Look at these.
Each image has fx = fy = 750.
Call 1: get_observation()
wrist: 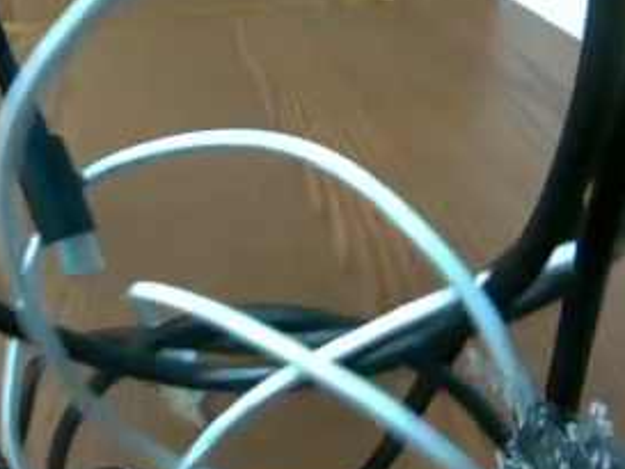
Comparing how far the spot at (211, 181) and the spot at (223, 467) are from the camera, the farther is the spot at (211, 181).
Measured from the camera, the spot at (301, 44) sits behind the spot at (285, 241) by 11.9 inches.
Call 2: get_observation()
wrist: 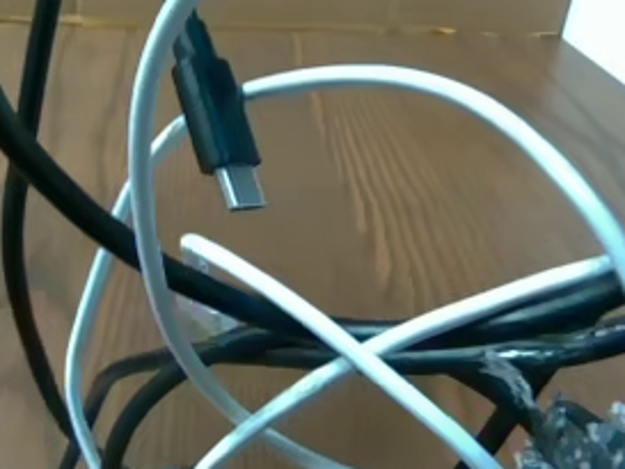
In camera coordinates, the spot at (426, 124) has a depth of 27.4 inches.
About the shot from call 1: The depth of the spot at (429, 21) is 33.7 inches.
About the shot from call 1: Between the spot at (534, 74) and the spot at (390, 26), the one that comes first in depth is the spot at (534, 74).
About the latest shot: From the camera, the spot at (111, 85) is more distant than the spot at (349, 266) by 8.4 inches.
